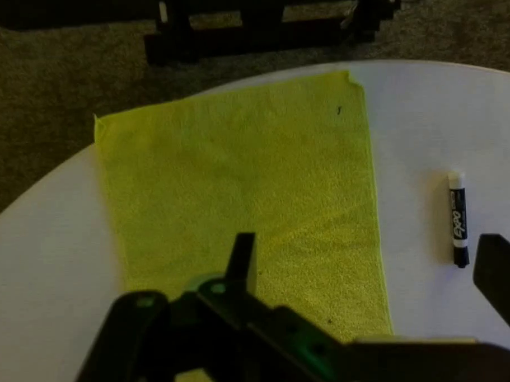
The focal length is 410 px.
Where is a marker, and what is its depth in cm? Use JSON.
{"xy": [459, 221], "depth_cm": 50.3}
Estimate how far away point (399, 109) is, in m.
0.483
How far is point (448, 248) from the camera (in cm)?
51.7
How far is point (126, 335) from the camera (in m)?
0.095
